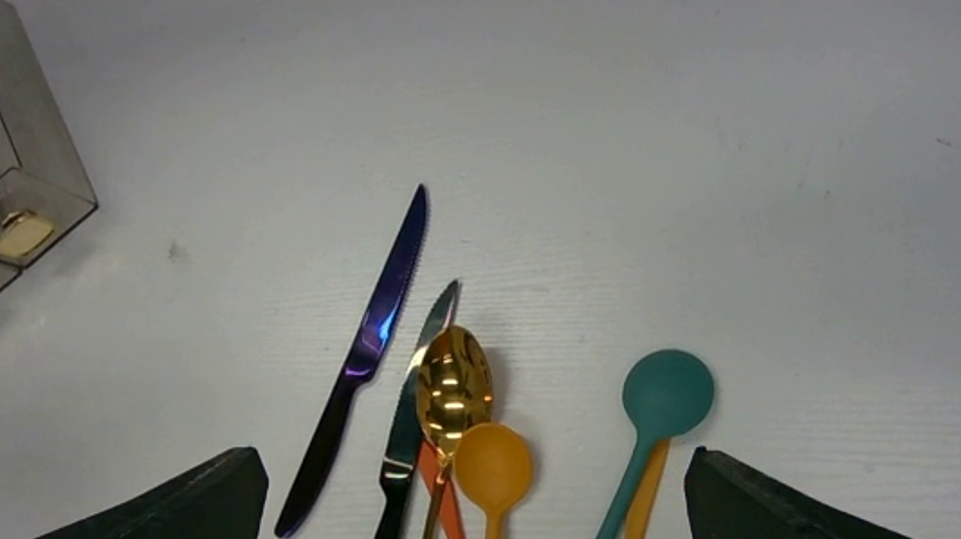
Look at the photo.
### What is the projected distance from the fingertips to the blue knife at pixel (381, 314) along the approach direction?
20.1 centimeters

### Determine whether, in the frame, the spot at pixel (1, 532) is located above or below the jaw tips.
below

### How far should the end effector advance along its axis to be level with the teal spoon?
13.0 centimeters

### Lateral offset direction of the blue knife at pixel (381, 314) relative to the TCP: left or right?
left

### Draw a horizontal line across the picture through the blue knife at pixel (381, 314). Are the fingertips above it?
no

